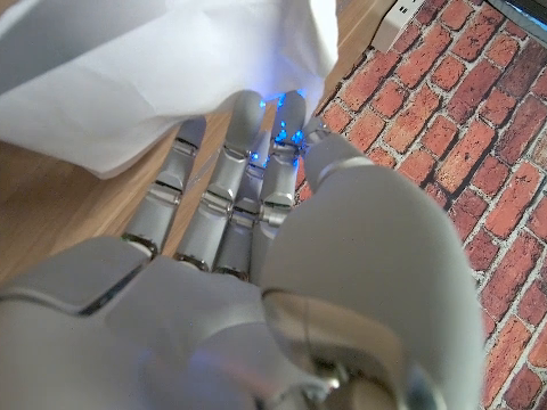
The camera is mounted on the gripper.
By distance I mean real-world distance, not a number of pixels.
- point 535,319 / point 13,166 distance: 82 centimeters
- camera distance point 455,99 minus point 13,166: 53 centimeters
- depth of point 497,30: 70 centimeters
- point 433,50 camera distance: 68 centimeters
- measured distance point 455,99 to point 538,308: 45 centimeters
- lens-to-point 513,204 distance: 60 centimeters
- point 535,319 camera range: 56 centimeters
